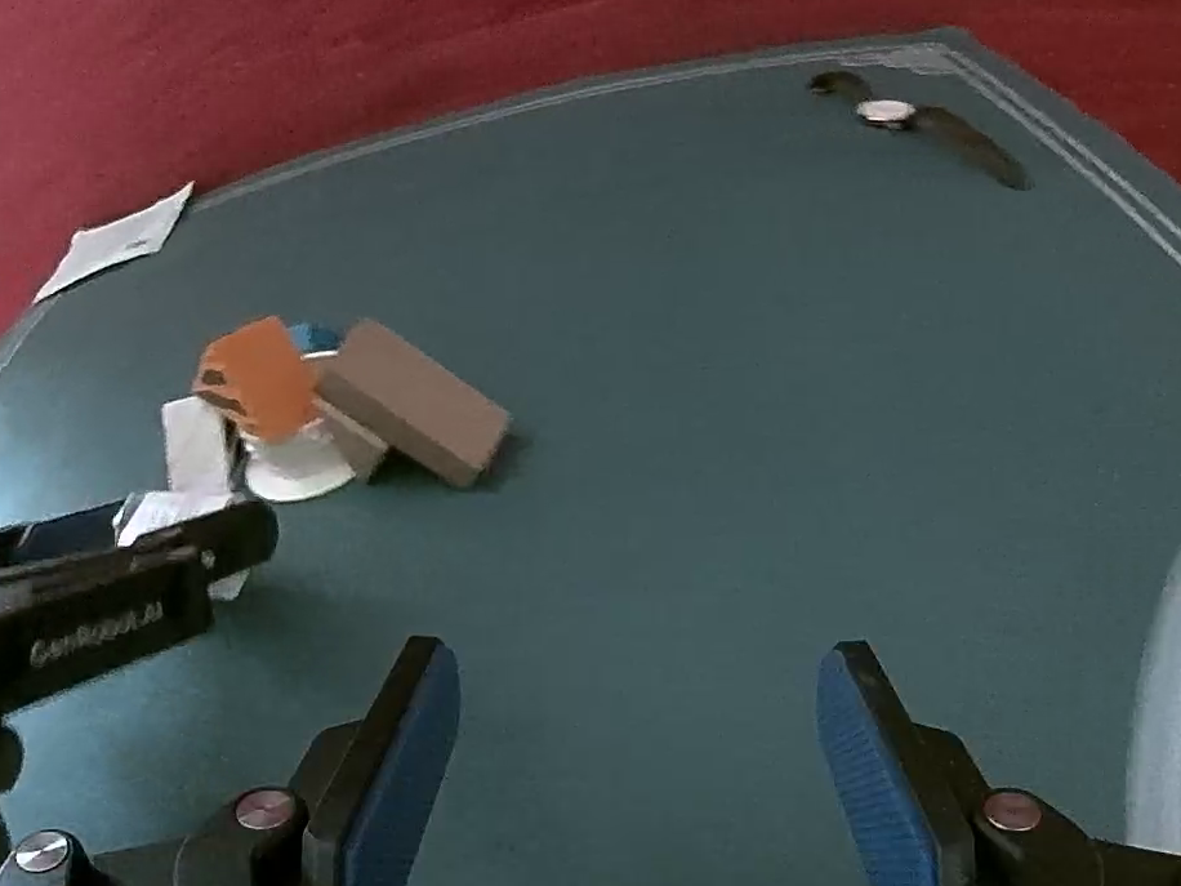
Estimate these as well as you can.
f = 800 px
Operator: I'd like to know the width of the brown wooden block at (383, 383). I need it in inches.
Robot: 1 in
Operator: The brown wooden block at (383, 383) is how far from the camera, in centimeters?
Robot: 24 cm
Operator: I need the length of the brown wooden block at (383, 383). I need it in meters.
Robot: 0.06 m
